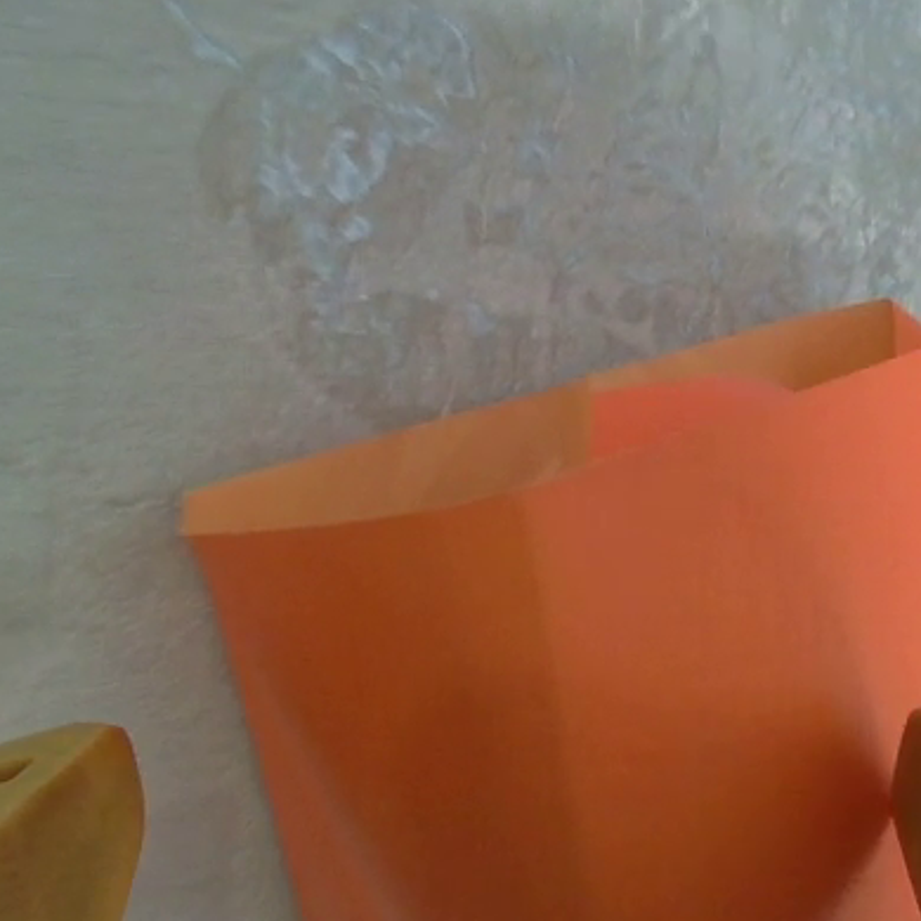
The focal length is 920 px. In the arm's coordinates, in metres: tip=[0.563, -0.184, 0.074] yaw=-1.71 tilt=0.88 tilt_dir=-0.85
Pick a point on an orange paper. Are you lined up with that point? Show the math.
Orange paper: at (586, 650)
Going straight down, the gripper lands at: (508, 754)
Gap right in the picture ≈ -0.007 m (measured in the arm's xy plane; from this camera angle, the point appears right of the landing spot)
Gap up in the picture ≈ 0.011 m
Picture right, in the arm's axes = (cos(yaw), sin(yaw)) = (cos(-1.71), sin(-1.71)) = (-0.139, -0.990)
Picture up, in the arm's axes = (-sin(yaw), cos(yaw)) = (0.990, -0.139)
Move = gap right × picture right + gap up × picture up = -0.007 × (-0.139, -0.990) + 0.011 × (0.990, -0.139) = (0.012, 0.005) m
Goal = tip + move = (0.563, -0.184) + (0.012, 0.005) = (0.575, -0.179) m
Length of the move = √(0.012² + 0.005²) = 0.013 m
Lined up (within 0.02 m)? 0.013 < 0.02, so yes
